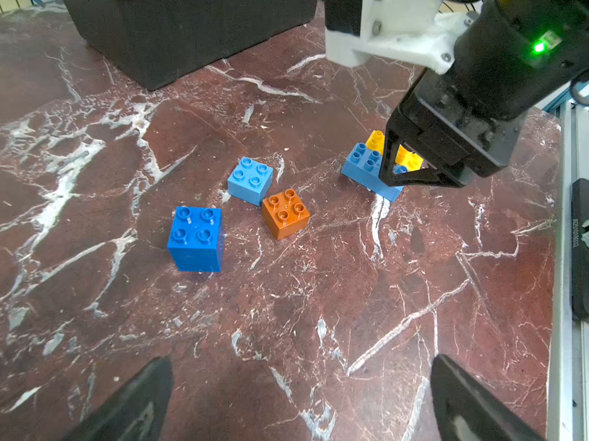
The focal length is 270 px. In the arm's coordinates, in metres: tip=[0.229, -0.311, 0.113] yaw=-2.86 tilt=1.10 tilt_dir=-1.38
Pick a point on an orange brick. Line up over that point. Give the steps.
Orange brick: at (285, 213)
Where the gripper would land: (272, 388)
Offset right in the picture ≈ 0.003 m
Offset up in the picture ≈ 0.120 m
Picture right, in the arm's axes = (cos(yaw), sin(yaw)) = (cos(-2.86), sin(-2.86)) = (-0.961, -0.278)
Picture up, in the arm's axes = (-sin(yaw), cos(yaw)) = (0.278, -0.961)
Move = offset right × picture right + offset up × picture up = 0.003 × (-0.961, -0.278) + 0.120 × (0.278, -0.961) = (0.030, -0.116) m
New position = tip + move = (0.229, -0.311) + (0.030, -0.116) = (0.259, -0.427) m
Length of the move = √(0.030² + (-0.116)²) = 0.120 m
Lined up to begin with (within 0.02 m)? 0.120 ≥ 0.02, so no
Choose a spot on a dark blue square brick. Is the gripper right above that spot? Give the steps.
Dark blue square brick: at (196, 236)
Where the gripper would land: (272, 388)
Offset right in the picture ≈ -0.061 m
Offset up in the picture ≈ 0.082 m
Picture right, in the arm's axes = (cos(yaw), sin(yaw)) = (cos(-2.86), sin(-2.86)) = (-0.961, -0.278)
Picture up, in the arm's axes = (-sin(yaw), cos(yaw)) = (0.278, -0.961)
Move = offset right × picture right + offset up × picture up = -0.061 × (-0.961, -0.278) + 0.082 × (0.278, -0.961) = (0.081, -0.062) m
New position = tip + move = (0.229, -0.311) + (0.081, -0.062) = (0.310, -0.373) m
Length of the move = √(0.081² + (-0.062)²) = 0.102 m
Lined up (within 0.02 m)? 0.102 ≥ 0.02, so no
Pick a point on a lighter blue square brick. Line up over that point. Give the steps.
Lighter blue square brick: at (250, 180)
Where the gripper would land: (272, 388)
Offset right in the picture ≈ -0.030 m
Offset up in the picture ≈ 0.149 m
Picture right, in the arm's axes = (cos(yaw), sin(yaw)) = (cos(-2.86), sin(-2.86)) = (-0.961, -0.278)
Picture up, in the arm's axes = (-sin(yaw), cos(yaw)) = (0.278, -0.961)
Move = offset right × picture right + offset up × picture up = -0.030 × (-0.961, -0.278) + 0.149 × (0.278, -0.961) = (0.070, -0.135) m
New position = tip + move = (0.229, -0.311) + (0.070, -0.135) = (0.299, -0.446) m
Length of the move = √(0.070² + (-0.135)²) = 0.152 m
Lined up to begin with (within 0.02 m)? 0.152 ≥ 0.02, so no
